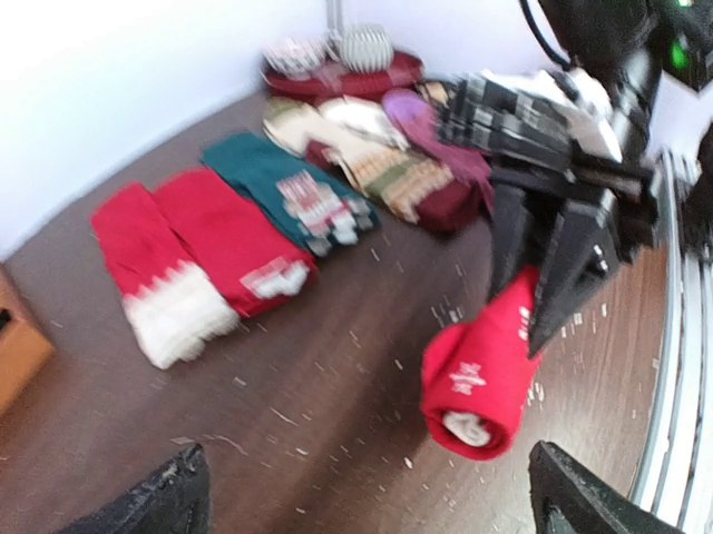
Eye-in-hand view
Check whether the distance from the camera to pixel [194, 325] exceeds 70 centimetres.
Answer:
Nope
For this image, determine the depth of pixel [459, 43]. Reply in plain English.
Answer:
It's 62.5 centimetres away.
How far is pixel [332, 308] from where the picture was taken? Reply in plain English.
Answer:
That's 30.1 centimetres.
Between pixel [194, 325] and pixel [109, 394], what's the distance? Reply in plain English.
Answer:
It's about 9.7 centimetres.
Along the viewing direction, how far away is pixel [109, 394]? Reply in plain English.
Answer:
Its depth is about 24.6 centimetres.
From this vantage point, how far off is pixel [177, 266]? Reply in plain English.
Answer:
31.6 centimetres.
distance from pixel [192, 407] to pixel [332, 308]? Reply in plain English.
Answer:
Around 13.5 centimetres.
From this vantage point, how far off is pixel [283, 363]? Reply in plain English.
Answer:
I'd say 26.9 centimetres.
